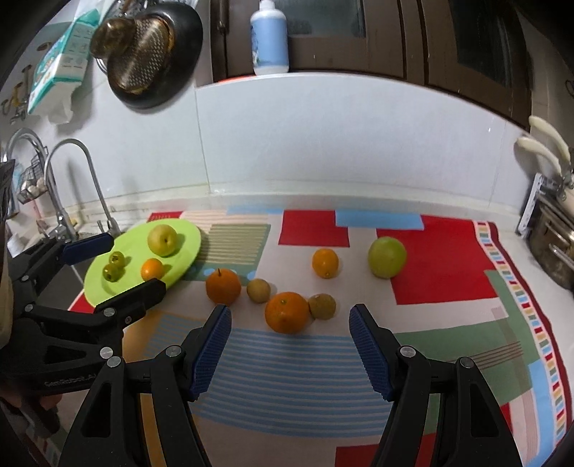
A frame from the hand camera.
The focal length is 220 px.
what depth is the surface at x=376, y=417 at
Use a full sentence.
The surface at x=376, y=417 appears at a camera distance of 12.9 cm.

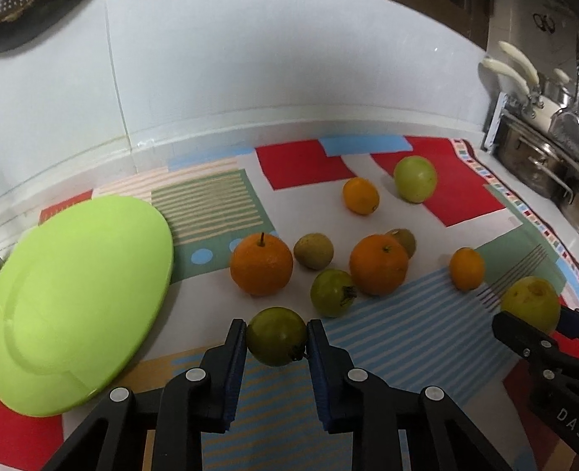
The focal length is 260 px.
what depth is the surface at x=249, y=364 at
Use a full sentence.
The surface at x=249, y=364 appears at a camera distance of 13.1 cm.

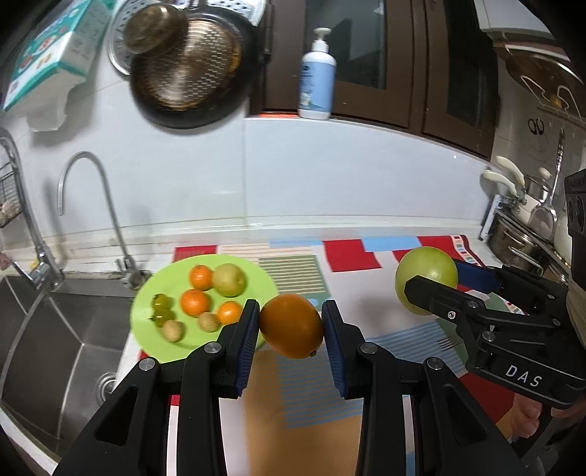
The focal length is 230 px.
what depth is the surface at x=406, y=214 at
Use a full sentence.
The surface at x=406, y=214 appears at a camera distance of 47.9 cm.

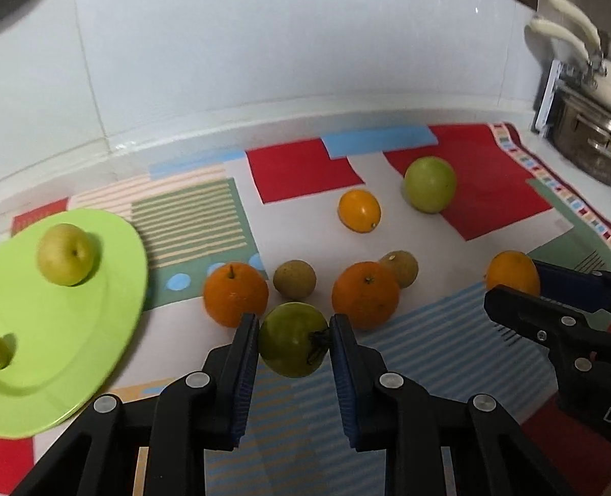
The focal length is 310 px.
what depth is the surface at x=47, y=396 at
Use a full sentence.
The surface at x=47, y=396 appears at a camera distance of 12.7 cm.

